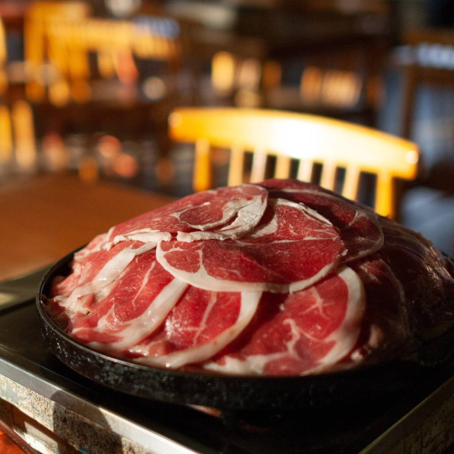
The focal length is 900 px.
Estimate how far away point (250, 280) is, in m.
0.883
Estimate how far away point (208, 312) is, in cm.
88.6
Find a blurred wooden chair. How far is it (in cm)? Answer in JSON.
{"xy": [298, 148], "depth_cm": 141.4}
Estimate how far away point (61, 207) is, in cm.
139.0
